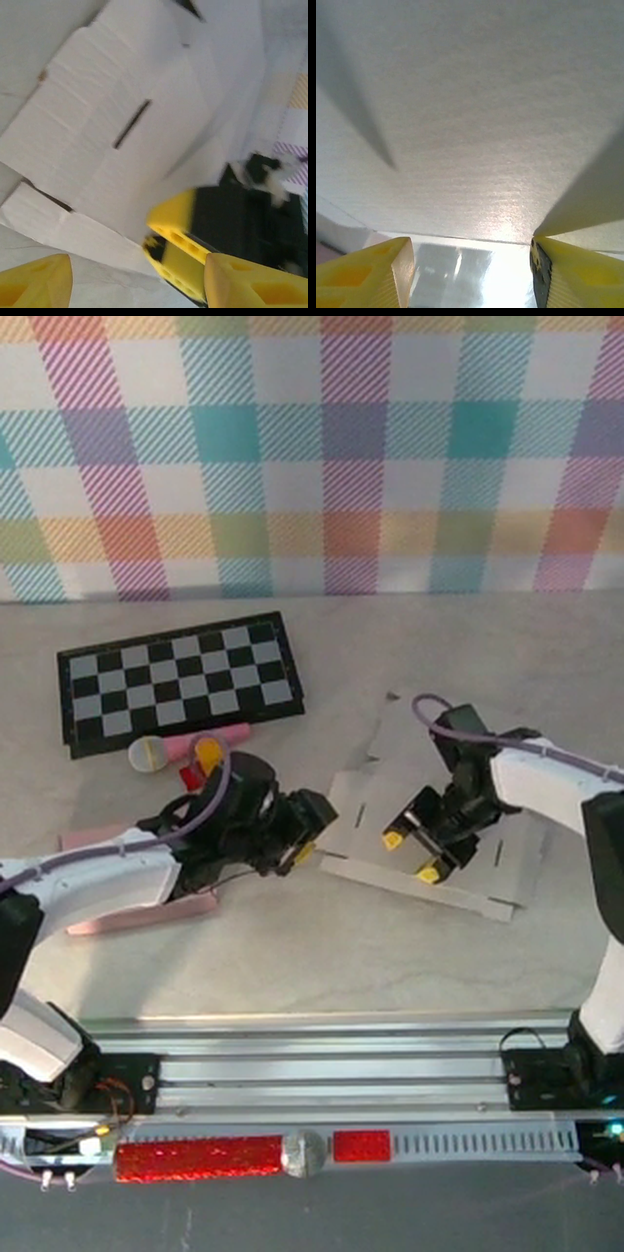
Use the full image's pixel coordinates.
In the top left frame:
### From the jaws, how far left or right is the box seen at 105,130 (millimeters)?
left 21 mm

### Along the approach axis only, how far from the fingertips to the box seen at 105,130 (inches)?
about 4.1 in

